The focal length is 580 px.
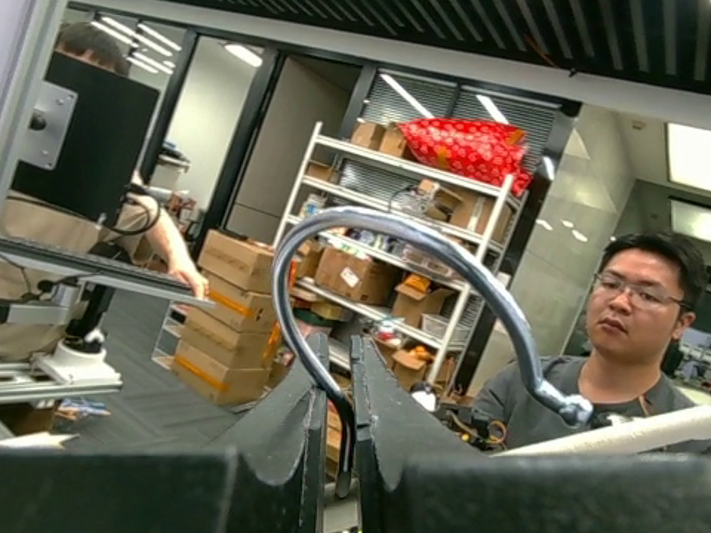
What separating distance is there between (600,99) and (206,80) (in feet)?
11.717

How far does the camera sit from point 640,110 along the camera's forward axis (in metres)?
3.756

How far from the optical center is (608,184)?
4.796 m

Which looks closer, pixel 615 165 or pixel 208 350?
pixel 208 350

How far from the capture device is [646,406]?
1.081m

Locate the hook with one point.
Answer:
(425, 236)

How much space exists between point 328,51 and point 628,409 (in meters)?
4.193

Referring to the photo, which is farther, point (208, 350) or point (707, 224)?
point (707, 224)

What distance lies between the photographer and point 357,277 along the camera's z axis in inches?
154.39

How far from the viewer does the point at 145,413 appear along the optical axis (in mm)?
3219

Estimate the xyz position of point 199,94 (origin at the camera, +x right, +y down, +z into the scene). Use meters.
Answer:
(-1.513, -1.668, 5.598)

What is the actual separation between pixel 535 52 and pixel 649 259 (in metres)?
3.222

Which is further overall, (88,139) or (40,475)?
(88,139)

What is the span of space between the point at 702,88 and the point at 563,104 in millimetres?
831

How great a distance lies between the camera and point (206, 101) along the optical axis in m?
5.545

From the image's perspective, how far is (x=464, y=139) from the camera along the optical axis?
3681 mm

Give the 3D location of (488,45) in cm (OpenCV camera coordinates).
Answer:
(92.4, -154.4, 404.8)

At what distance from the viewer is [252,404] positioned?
0.316ft
